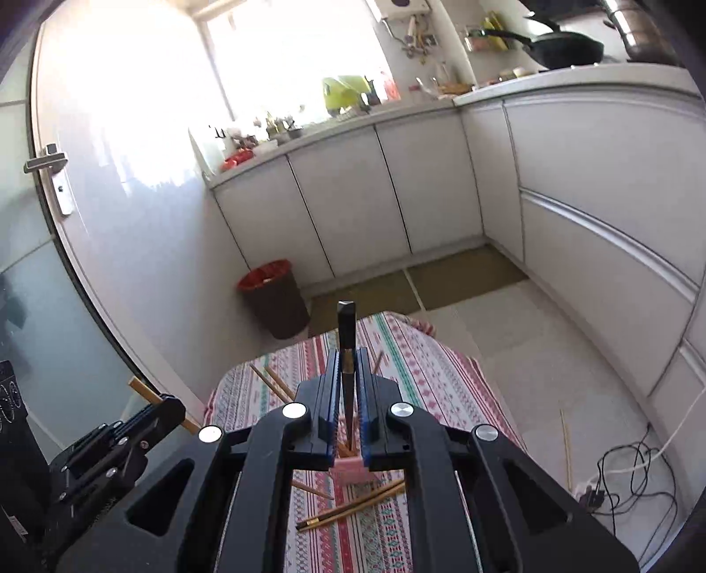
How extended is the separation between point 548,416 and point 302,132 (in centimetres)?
170.9

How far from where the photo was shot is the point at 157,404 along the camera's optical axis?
0.112 meters

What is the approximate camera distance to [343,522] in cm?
29.2

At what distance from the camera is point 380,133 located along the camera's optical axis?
1035 millimetres

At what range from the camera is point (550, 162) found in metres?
0.547

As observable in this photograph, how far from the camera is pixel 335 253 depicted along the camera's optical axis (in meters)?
1.326

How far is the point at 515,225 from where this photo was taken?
912mm

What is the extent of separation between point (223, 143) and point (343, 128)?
81.2 centimetres

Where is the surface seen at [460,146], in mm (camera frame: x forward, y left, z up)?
(1048, -514, 669)

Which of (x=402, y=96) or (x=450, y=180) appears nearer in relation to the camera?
(x=450, y=180)

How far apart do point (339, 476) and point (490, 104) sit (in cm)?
113.7

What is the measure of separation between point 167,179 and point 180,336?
1.948 ft

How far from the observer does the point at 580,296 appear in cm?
60.2

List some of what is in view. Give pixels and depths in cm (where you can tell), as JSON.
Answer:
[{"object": "red-rimmed bin", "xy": [274, 300], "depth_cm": 113.0}, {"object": "pink perforated holder", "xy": [351, 467], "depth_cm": 30.6}, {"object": "stray chopstick", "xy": [565, 445]}, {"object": "patterned tablecloth", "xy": [424, 366], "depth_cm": 51.4}, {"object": "door", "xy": [58, 176]}, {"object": "black chopstick", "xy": [345, 335]}]

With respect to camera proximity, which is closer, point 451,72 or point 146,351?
point 146,351

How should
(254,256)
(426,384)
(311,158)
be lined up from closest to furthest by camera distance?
(426,384), (311,158), (254,256)

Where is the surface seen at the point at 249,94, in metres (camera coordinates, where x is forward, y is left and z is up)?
(1.397, 0.675, 1.331)

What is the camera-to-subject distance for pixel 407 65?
1249 millimetres
